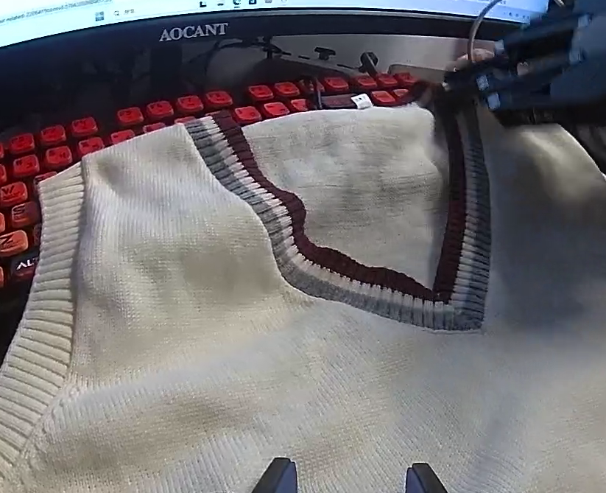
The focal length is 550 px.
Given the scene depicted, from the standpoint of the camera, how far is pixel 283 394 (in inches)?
7.51

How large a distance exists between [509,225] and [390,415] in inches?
5.76

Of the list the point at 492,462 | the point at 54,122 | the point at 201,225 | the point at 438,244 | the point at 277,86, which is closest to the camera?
the point at 492,462

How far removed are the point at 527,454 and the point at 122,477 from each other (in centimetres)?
13.4

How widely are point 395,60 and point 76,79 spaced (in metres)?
0.317

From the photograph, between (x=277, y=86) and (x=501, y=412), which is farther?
(x=277, y=86)

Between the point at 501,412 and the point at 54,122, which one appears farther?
the point at 54,122

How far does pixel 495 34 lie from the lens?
16.05 inches

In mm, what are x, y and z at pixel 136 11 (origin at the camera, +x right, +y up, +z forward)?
(-99, 142, 295)

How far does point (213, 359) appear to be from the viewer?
20.3 cm

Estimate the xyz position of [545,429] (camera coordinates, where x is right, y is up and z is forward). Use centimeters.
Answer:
(8.7, -6.3, 17.4)

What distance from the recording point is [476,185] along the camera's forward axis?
29.9 centimetres

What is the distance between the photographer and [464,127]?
0.328 m

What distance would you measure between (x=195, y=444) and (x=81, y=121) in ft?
0.718

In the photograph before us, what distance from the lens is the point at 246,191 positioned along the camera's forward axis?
0.264m

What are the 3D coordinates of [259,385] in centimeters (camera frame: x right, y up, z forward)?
(-1.6, -5.0, 19.4)

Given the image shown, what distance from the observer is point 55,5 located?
0.890 ft

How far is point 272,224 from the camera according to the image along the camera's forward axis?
0.833 ft

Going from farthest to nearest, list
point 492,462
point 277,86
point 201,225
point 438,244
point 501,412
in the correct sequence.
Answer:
point 277,86 → point 438,244 → point 201,225 → point 501,412 → point 492,462

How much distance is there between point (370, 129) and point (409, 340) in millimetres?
142

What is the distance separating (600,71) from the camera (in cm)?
24.8

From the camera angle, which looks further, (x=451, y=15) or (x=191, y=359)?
(x=451, y=15)

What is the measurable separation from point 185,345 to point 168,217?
62 mm
